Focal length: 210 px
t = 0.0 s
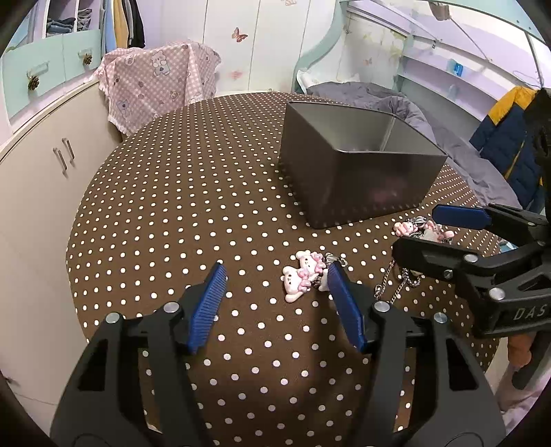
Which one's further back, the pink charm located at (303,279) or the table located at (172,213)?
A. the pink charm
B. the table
B
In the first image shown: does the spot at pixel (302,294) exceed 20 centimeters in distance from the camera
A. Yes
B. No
B
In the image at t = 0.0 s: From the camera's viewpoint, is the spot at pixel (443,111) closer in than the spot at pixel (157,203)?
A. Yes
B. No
B
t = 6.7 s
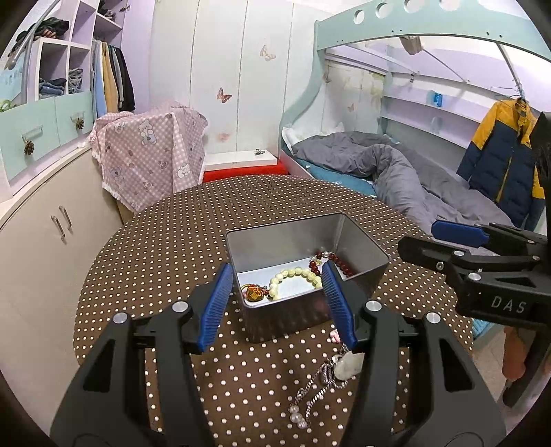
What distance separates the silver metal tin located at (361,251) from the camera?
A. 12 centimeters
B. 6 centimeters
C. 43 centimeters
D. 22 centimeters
D
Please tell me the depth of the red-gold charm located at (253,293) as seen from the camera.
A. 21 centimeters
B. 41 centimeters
A
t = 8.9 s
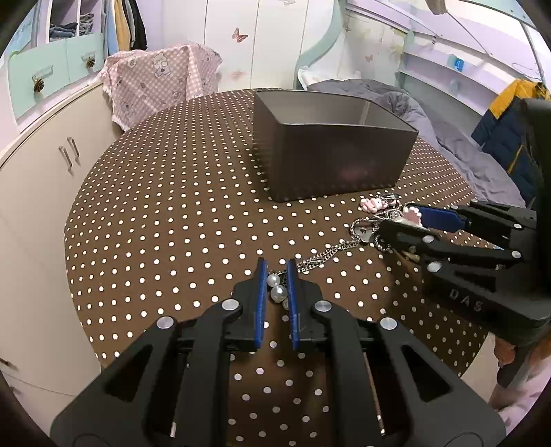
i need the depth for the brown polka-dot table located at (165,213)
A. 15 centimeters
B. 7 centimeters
A
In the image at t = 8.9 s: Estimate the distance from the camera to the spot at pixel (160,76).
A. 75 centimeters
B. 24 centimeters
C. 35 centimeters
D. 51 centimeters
A
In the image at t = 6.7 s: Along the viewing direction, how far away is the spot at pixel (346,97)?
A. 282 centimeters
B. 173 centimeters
B
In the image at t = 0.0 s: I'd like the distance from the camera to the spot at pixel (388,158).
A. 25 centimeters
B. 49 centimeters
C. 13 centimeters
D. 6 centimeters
C
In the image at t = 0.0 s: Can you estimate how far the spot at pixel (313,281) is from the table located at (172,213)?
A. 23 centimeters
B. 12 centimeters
B
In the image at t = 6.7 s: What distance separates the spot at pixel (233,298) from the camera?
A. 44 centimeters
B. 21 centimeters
B
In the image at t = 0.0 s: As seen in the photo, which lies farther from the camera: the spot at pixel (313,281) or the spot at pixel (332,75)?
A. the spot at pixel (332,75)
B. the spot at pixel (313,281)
A
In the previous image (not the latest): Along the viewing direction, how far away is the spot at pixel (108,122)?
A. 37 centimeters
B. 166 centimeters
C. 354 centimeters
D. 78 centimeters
D
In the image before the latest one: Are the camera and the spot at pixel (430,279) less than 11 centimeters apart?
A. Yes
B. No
B
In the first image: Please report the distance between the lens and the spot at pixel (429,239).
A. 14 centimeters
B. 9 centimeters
A
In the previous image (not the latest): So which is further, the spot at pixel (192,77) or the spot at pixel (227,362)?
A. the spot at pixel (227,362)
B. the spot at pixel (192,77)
B
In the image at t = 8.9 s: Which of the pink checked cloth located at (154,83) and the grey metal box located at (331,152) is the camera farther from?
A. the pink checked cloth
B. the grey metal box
A
